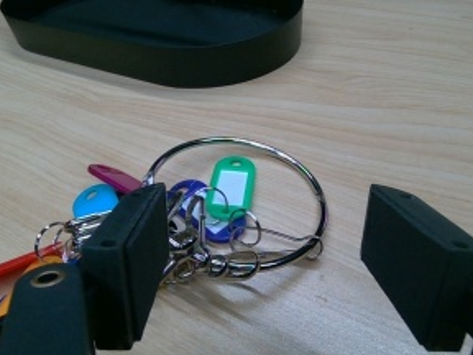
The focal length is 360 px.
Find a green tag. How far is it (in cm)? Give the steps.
Location: (234, 168)
Edges: (210, 185), (252, 191)
Span in the image = sqrt((252 - 210)**2 + (191 - 185)**2) = 42 px
Physical span ~ 2.1 cm
Distance from the camera = focal length * physical span / span in the image = 360 * 2.1 / 42 = 18.0 cm
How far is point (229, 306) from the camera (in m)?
0.140
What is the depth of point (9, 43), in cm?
33.5
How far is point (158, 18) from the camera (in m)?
0.348
